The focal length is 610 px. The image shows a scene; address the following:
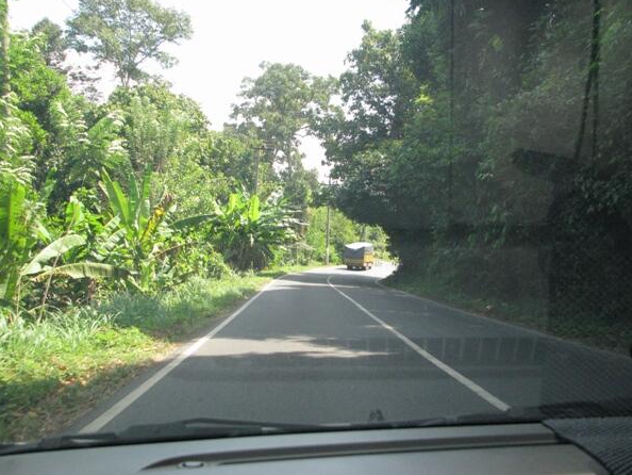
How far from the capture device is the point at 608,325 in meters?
11.7

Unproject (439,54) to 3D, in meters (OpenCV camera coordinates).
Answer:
(3.58, -5.26, 17.60)

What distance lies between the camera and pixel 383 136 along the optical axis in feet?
118

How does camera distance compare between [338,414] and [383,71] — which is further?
[383,71]

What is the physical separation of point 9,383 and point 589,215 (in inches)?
408

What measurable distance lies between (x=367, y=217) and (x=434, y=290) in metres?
9.53

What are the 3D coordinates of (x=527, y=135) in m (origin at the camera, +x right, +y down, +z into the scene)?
(4.10, -1.97, 11.85)

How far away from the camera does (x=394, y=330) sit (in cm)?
1198

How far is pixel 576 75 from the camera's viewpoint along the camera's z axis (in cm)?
1056

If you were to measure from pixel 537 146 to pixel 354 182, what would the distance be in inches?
813

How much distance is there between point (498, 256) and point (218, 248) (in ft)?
58.5

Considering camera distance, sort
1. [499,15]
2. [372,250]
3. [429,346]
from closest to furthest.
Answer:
1. [429,346]
2. [499,15]
3. [372,250]

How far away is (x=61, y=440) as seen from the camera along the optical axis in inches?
140

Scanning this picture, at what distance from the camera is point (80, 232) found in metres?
14.4

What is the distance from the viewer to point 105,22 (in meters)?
37.9

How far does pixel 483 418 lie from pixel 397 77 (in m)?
32.7

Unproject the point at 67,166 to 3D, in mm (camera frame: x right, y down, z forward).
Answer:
(-8185, -2332, 20181)

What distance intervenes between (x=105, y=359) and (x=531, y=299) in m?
11.3

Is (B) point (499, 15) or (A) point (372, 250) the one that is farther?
(A) point (372, 250)

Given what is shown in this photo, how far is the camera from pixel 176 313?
13.2 metres

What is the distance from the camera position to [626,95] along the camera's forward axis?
9.33 metres

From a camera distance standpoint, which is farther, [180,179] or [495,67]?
[180,179]

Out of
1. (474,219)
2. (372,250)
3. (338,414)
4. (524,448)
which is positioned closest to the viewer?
(524,448)
